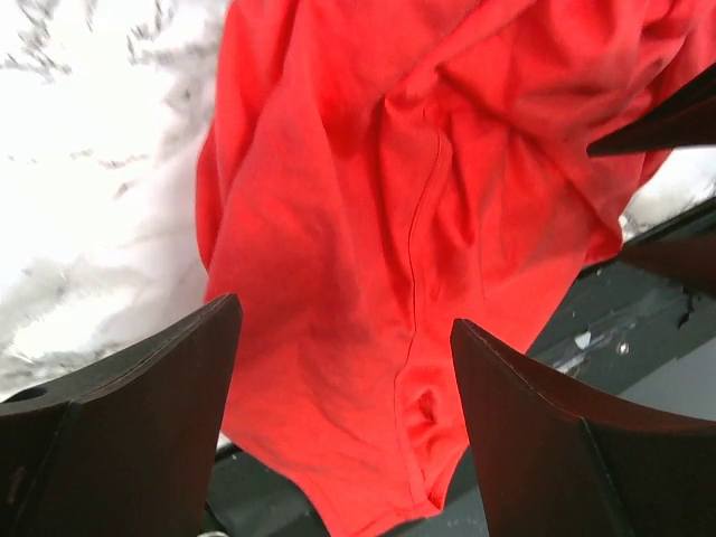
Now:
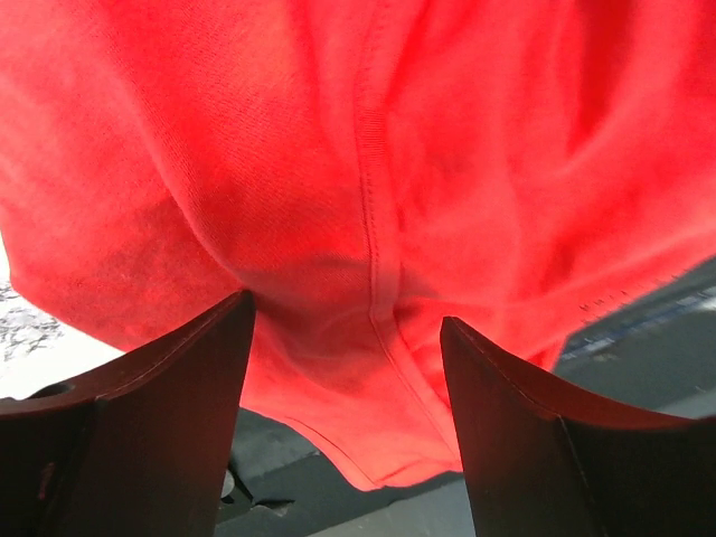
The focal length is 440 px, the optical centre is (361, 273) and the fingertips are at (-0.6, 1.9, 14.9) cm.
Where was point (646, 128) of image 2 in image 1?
[533, 279]
